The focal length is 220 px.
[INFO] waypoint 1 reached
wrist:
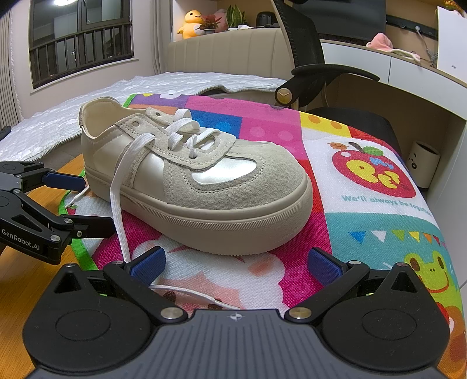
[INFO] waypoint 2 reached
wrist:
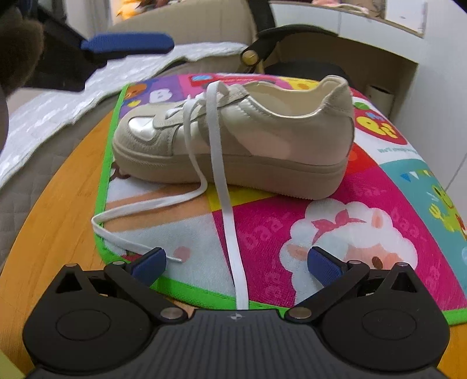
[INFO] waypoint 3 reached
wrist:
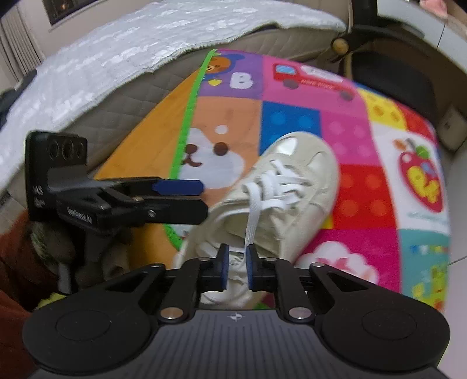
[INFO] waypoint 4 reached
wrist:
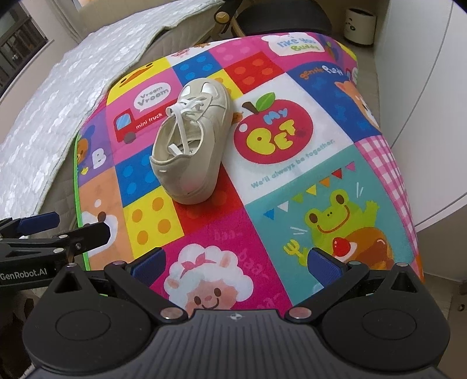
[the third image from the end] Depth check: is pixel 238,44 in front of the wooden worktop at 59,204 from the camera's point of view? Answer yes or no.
No

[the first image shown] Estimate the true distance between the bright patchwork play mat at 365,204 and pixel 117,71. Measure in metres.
About 2.85 metres apart.

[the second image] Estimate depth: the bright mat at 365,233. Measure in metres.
It's about 0.16 metres away.

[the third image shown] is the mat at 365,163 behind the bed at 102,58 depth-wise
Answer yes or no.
No

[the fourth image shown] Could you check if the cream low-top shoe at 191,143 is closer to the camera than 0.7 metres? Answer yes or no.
Yes

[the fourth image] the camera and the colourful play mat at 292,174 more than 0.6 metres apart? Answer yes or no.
No

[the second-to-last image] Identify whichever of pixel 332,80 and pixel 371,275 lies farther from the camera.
Pixel 332,80 is the farther one.

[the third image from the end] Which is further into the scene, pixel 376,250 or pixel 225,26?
I think pixel 225,26.

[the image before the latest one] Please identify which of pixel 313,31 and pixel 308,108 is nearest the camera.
Closer: pixel 308,108

